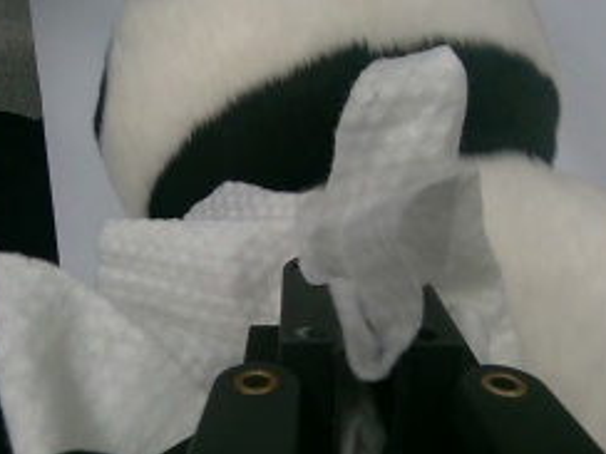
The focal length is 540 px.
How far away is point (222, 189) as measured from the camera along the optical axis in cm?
12.7

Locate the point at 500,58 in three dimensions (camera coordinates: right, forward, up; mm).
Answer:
(50, 140, 43)

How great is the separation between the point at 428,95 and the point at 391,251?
1.12 inches

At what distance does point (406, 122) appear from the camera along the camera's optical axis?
0.10m

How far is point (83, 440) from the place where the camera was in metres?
0.10

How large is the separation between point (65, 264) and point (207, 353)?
14.2 centimetres

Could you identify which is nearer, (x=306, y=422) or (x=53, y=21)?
(x=306, y=422)

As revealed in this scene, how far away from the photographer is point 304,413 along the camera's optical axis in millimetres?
75

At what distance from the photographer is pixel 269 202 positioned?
11.6 cm

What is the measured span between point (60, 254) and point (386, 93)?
0.591 feet

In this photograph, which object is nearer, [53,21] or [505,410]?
[505,410]

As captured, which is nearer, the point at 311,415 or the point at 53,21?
the point at 311,415

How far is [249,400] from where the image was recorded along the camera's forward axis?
0.07m

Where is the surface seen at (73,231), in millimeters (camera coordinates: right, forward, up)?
(-101, 234, -2)

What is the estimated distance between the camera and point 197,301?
0.11m

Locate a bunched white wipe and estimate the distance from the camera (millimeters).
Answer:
[391,236], 89 millimeters

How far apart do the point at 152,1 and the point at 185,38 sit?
0.061 ft

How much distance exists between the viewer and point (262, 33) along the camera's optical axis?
136 mm
